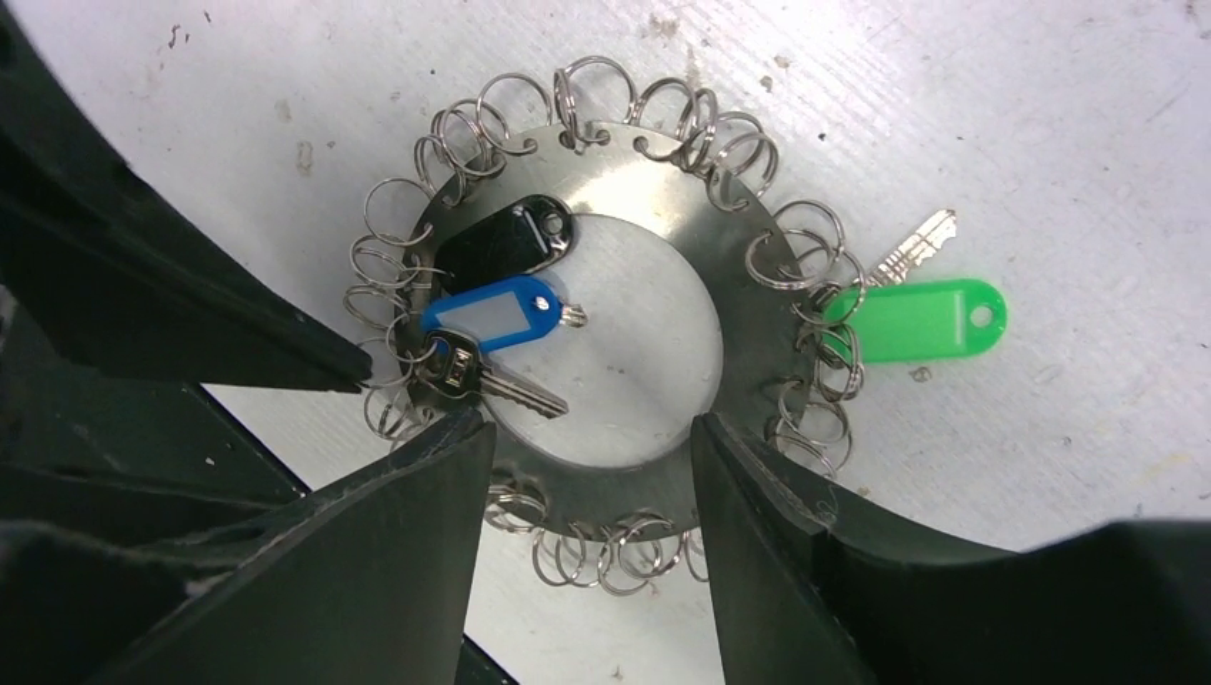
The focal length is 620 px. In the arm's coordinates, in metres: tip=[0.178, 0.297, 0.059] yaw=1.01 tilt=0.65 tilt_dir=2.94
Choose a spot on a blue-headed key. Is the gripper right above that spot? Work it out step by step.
Blue-headed key: at (506, 313)
Spot straight below the gripper: (634, 353)
Offset right in the image ≈ -0.042 m
Offset up in the image ≈ 0.013 m
Image right, in the arm's axes = (cos(yaw), sin(yaw)) = (cos(1.01), sin(1.01)) = (0.532, 0.847)
Image up, in the arm's axes = (-sin(yaw), cos(yaw)) = (-0.847, 0.532)
Move = offset right × image right + offset up × image up = -0.042 × (0.532, 0.847) + 0.013 × (-0.847, 0.532) = (-0.033, -0.029) m
Goal = tip + move = (0.178, 0.297) + (-0.033, -0.029) = (0.145, 0.268) m
Length of the move = √((-0.033)² + (-0.029)²) = 0.044 m
Lined up (within 0.02 m)? 0.044 ≥ 0.02, so no
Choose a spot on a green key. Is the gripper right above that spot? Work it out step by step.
Green key: at (923, 321)
Spot straight below the gripper: (634, 353)
Offset right in the image ≈ 0.082 m
Offset up in the image ≈ 0.017 m
Image right, in the arm's axes = (cos(yaw), sin(yaw)) = (cos(1.01), sin(1.01)) = (0.532, 0.847)
Image up, in the arm's axes = (-sin(yaw), cos(yaw)) = (-0.847, 0.532)
Move = offset right × image right + offset up × image up = 0.082 × (0.532, 0.847) + 0.017 × (-0.847, 0.532) = (0.029, 0.078) m
Goal = tip + move = (0.178, 0.297) + (0.029, 0.078) = (0.207, 0.375) m
Length of the move = √(0.029² + 0.078²) = 0.083 m
Lined up (within 0.02 m)? 0.083 ≥ 0.02, so no
